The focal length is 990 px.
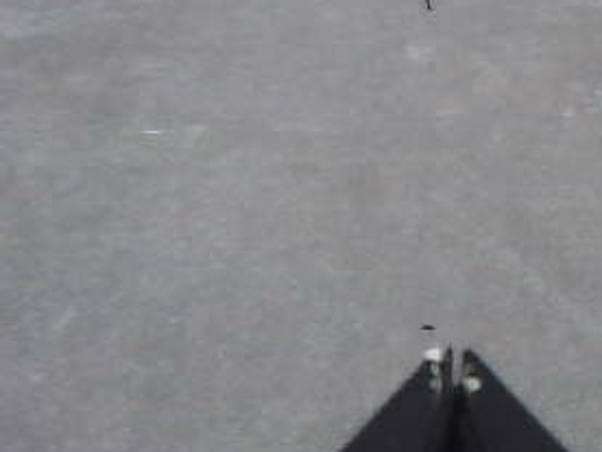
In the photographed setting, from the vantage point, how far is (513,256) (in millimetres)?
332

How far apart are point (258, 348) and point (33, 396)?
0.064 m

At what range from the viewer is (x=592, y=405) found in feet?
0.904

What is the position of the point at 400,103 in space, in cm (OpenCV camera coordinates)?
(4.2, -5.3, 42.4)

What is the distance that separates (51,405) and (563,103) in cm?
23.8

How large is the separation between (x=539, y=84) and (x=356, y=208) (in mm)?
121

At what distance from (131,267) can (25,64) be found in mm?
175

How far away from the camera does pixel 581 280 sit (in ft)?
1.046

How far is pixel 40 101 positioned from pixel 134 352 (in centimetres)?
17.5

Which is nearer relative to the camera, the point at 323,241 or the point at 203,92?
the point at 323,241

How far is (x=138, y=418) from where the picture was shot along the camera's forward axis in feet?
0.957

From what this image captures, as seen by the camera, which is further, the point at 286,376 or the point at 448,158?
the point at 448,158

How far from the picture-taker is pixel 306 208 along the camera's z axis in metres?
0.366

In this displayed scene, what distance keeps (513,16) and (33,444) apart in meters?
0.313

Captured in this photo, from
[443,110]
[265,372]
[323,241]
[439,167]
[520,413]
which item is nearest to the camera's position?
[520,413]

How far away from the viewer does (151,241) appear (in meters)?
0.359

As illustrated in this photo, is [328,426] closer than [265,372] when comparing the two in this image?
Yes

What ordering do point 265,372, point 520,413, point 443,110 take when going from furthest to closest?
point 443,110
point 265,372
point 520,413

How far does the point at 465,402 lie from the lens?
113 millimetres

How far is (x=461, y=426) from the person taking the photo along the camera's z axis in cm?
10.8

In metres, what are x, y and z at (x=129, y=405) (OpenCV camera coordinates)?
(-0.048, 0.051, 0.296)

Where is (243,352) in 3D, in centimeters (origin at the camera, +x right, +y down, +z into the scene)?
(-1.7, 3.8, 30.8)

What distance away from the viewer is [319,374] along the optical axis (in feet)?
0.975
